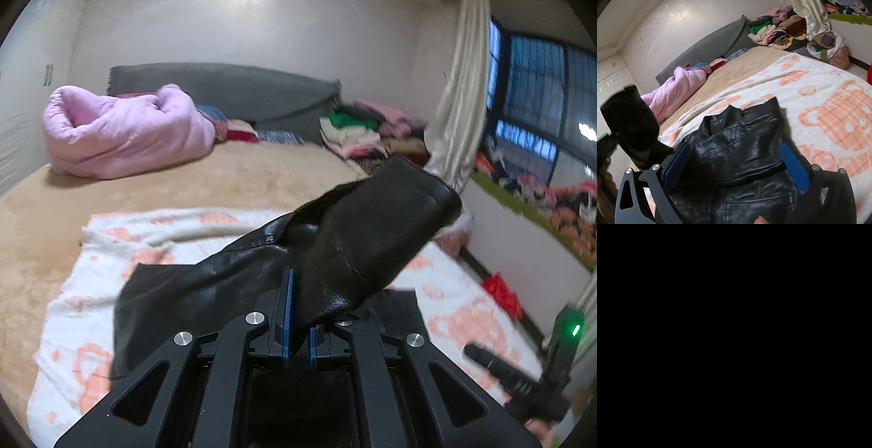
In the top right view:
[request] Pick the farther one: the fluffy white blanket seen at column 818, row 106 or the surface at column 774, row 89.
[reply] The surface at column 774, row 89 is farther.
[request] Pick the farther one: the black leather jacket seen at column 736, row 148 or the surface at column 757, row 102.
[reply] The surface at column 757, row 102 is farther.
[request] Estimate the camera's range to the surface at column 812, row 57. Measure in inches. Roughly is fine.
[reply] The surface at column 812, row 57 sits about 42 in away.
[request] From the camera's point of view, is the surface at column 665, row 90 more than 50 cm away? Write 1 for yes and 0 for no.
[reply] 1
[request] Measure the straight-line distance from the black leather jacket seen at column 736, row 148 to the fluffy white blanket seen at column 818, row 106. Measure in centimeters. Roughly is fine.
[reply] Estimated: 24 cm.
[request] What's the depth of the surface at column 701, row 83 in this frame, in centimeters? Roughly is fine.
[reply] I'd estimate 122 cm.
